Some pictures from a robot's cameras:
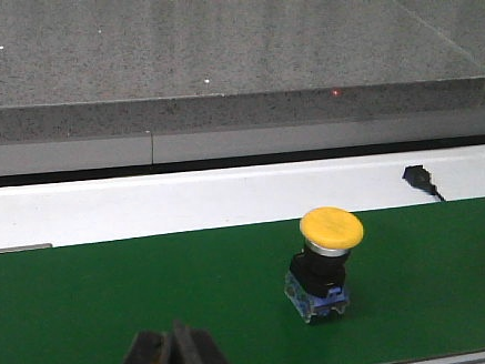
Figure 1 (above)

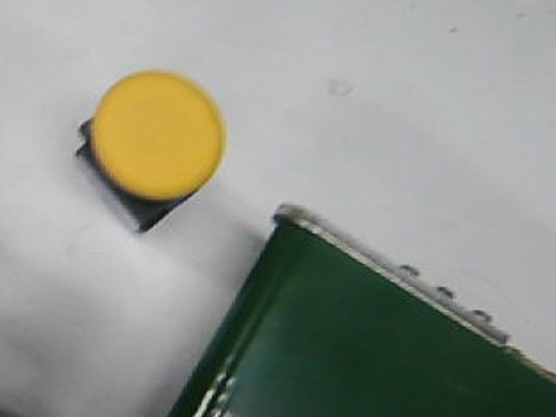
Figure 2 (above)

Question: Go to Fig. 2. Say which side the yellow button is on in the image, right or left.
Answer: Left

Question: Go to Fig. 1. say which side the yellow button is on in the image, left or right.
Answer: Right

